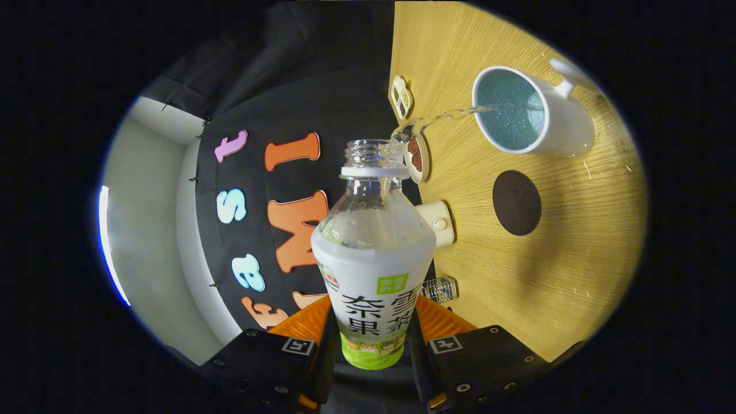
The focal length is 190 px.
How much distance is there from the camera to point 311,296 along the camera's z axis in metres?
0.74

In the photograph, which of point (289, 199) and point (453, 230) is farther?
point (289, 199)

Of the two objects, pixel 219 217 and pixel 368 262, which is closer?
pixel 368 262

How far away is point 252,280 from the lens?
2.514ft

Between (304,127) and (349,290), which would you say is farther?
(304,127)

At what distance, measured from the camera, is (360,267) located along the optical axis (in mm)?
69

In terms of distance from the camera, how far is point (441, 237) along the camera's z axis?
1.355 ft

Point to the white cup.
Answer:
(531, 112)

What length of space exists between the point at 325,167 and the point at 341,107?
0.37 metres

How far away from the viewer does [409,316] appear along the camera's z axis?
0.10m

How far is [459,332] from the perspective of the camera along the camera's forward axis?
73 millimetres

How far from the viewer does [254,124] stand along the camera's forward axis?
0.81 meters

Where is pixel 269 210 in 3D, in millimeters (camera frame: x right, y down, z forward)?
(-466, -18, 761)

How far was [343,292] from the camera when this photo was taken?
79 millimetres

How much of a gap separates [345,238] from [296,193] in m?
0.76

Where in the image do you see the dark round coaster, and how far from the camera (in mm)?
(516, 203), 194 mm

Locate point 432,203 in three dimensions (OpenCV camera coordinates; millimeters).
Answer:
(144, -29, 440)

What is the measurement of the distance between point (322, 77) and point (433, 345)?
4.151 ft

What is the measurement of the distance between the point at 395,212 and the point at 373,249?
0.02 metres

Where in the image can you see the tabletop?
(552,275)

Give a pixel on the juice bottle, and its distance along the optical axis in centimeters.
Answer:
(373, 259), 6.9 centimeters
